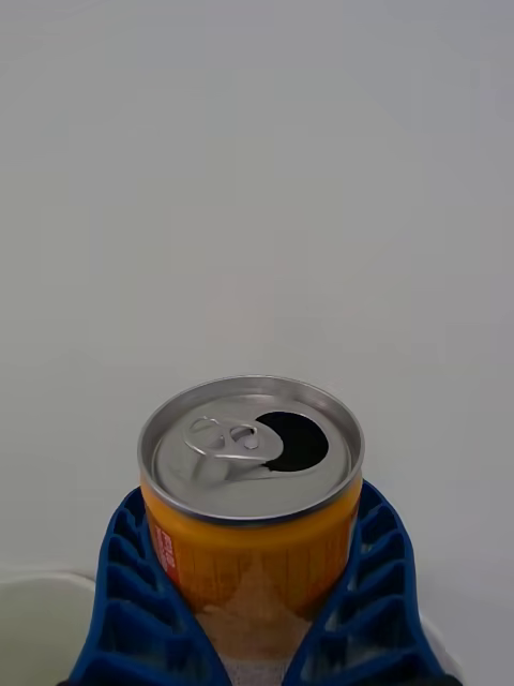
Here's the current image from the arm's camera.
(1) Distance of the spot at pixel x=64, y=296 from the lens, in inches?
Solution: About 10.5 in
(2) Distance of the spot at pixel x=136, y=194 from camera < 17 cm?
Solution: No
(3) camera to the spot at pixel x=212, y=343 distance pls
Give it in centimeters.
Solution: About 27.3 cm
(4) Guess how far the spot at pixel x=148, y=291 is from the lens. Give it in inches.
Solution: About 10.4 in
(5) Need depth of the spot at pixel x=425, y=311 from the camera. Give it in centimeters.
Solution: About 25.9 cm
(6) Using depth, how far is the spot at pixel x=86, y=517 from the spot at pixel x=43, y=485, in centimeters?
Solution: About 4.1 cm
